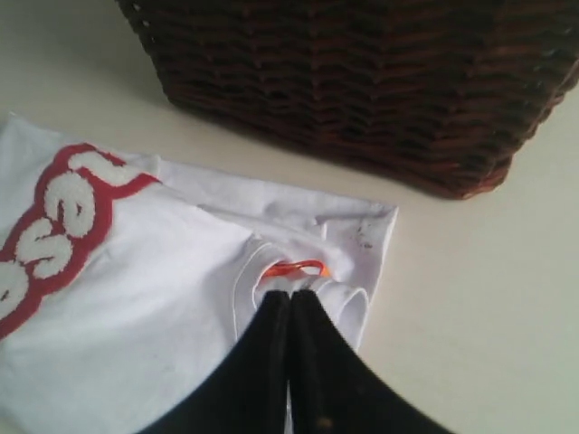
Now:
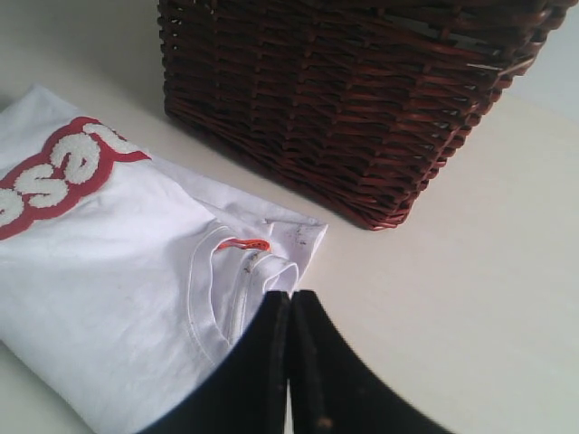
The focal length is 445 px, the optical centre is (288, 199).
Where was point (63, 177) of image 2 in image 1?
[64, 231]
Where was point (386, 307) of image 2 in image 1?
[500, 306]
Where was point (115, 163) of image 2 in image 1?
[114, 202]
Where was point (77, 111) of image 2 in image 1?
[59, 139]
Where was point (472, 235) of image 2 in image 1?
out of view
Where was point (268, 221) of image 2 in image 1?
[319, 220]
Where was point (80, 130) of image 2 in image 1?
[66, 168]
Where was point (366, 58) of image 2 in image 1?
out of view
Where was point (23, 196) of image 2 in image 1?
[27, 266]
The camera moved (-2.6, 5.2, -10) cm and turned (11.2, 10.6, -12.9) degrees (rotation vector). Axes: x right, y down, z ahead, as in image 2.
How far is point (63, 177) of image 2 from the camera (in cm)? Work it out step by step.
Match in image 1: (64, 231)
Lens distortion: small
Corrected for the turn = (64, 231) rotated by (-11.2, -10.6, 12.9) degrees = (-71, 260)
Disparity in x = -71 − 63 = -134 px
Pixels from centre = -71 − 288 = -359 px
Depth = (focal length × move right − pixels from centre × move ahead) / disparity = (445 × (-2.6) − (-359) × (-10)) / (-134) = (-1157 − 3590) / (-134) = -4747 / (-134) = 35.4 cm
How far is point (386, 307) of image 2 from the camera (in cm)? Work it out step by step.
Match in image 1: (500, 306)
Lens distortion: small
Corrected for the turn = (500, 306) rotated by (-11.2, -10.6, 12.9) degrees = (380, 430)
Disparity in y = 430 − 307 = 123 px
Pixels from centre = 430 − 199 = 231 px
Depth = (focal length × move down − pixels from centre × move ahead) / disparity = (445 × 5.2 − 231 × (-10)) / 123 = (2314 − (-2310)) / 123 = 4624 / 123 = 37.6 cm
